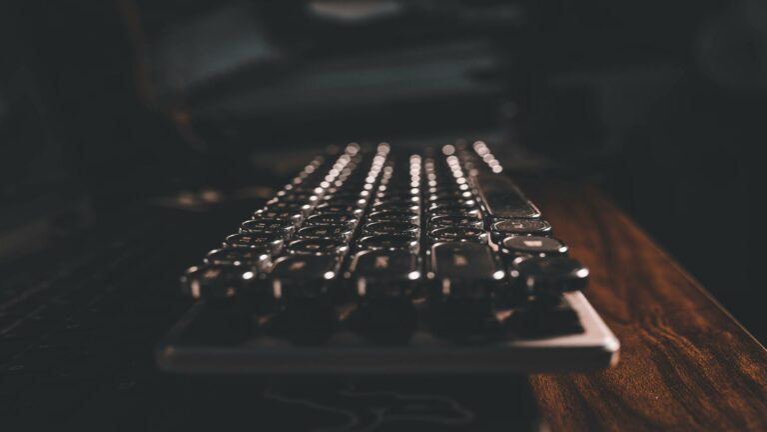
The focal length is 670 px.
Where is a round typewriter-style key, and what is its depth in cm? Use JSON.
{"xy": [550, 274], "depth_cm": 15.4}
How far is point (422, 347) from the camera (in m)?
0.148
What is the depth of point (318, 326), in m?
0.156
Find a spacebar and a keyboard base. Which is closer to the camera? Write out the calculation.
Spacebar: pixel (503, 197), depth ≈ 23.9 cm
Keyboard base: pixel (384, 356), depth ≈ 14.7 cm
Compare the depths: 14.7 < 23.9
Closer: keyboard base
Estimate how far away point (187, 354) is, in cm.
15.0
